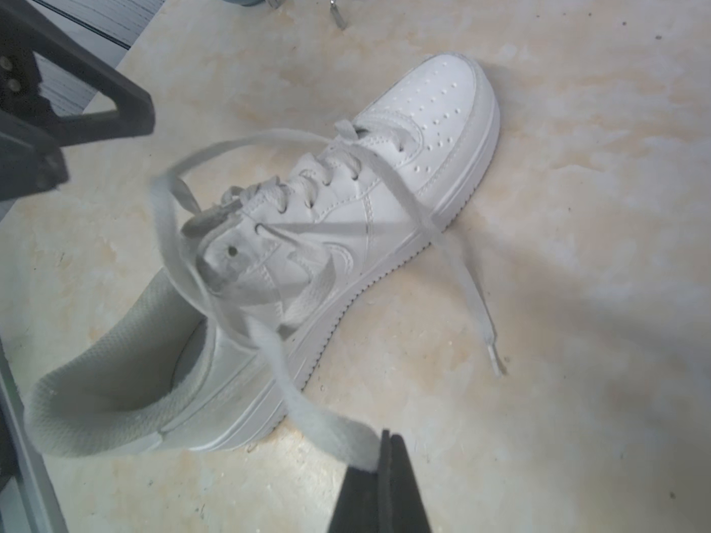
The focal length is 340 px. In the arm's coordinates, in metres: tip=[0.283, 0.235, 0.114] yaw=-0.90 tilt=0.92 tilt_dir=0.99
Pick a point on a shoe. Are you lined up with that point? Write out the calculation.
Shoe: at (198, 371)
Where the gripper would land if it went straight down: (451, 424)
Offset right in the picture ≈ -0.092 m
Offset up in the picture ≈ 0.021 m
Picture right, in the arm's axes = (cos(yaw), sin(yaw)) = (cos(-0.90), sin(-0.90)) = (0.622, -0.783)
Picture up, in the arm's axes = (-sin(yaw), cos(yaw)) = (0.783, 0.622)
Move = offset right * picture right + offset up * picture up = -0.092 * (0.622, -0.783) + 0.021 * (0.783, 0.622) = (-0.041, 0.085) m
New position = tip + move = (0.283, 0.235) + (-0.041, 0.085) = (0.242, 0.320) m
Length of the move = sqrt((-0.041)^2 + 0.085^2) = 0.094 m
Lined up (within 0.02 m)? 0.094 >= 0.02, so no
